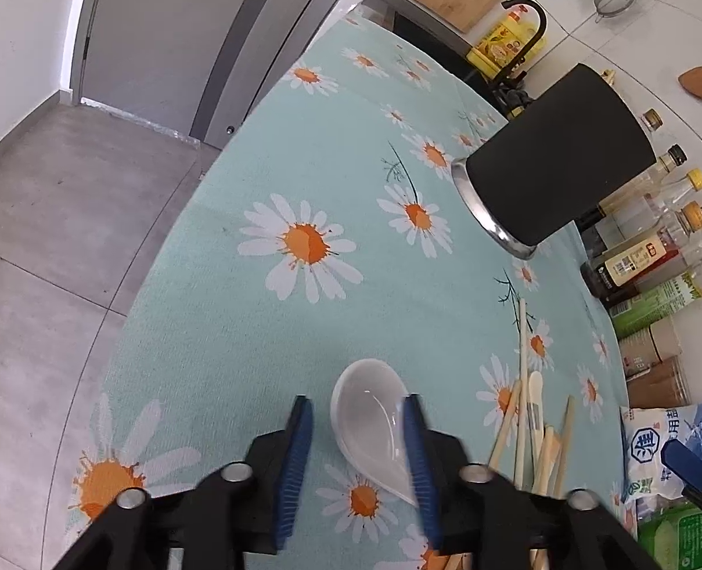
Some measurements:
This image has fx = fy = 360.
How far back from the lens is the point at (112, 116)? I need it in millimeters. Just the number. 1164
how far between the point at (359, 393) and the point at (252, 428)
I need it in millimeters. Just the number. 40
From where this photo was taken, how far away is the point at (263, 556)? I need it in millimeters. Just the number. 91
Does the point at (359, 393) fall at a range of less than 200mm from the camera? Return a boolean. true
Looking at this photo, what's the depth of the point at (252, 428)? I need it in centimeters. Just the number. 11.3
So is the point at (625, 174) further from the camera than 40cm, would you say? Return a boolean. false
